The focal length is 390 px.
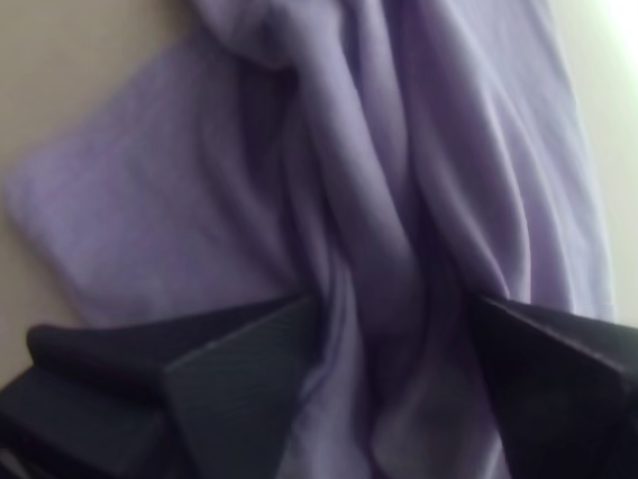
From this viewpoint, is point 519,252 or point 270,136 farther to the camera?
point 270,136

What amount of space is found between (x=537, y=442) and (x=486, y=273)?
5.2 cm

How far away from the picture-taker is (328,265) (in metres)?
0.113

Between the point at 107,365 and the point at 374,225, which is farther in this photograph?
the point at 374,225

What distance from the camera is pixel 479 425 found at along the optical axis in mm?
109

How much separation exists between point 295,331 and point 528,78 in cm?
11.9

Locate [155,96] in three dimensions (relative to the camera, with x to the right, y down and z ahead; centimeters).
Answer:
(-6.6, -5.3, 13.5)

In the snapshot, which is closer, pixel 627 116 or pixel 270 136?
pixel 270 136

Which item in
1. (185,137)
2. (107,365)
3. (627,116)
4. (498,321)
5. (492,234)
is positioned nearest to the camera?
(107,365)

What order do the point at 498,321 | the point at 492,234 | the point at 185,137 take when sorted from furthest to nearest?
the point at 185,137 > the point at 492,234 > the point at 498,321

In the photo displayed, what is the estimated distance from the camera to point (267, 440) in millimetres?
81

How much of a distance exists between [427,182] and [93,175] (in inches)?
4.82

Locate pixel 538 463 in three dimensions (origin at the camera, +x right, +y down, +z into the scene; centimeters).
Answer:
(4.2, 4.9, 6.1)

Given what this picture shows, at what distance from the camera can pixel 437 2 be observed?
107 mm

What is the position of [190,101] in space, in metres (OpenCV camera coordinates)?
(-0.049, -0.048, 0.130)

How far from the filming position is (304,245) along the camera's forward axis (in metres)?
0.115

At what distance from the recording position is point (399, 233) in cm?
10.7

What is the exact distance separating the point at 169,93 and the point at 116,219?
5.0 cm

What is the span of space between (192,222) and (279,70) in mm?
58

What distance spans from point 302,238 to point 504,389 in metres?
0.070

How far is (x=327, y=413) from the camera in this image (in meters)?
0.116

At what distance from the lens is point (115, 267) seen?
0.120 metres

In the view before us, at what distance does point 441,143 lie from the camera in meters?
0.107
